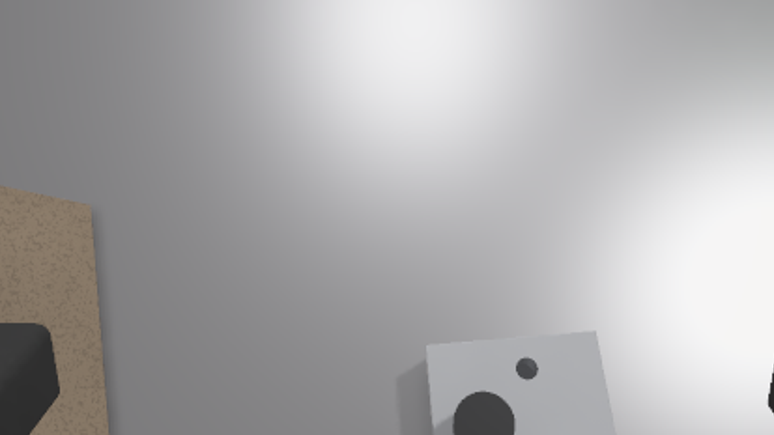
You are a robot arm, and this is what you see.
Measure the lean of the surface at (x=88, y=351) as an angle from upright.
approximately 33 degrees
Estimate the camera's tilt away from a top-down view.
approximately 23 degrees
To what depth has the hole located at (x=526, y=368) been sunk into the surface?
approximately 15 mm
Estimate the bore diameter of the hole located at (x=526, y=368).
approximately 9 mm
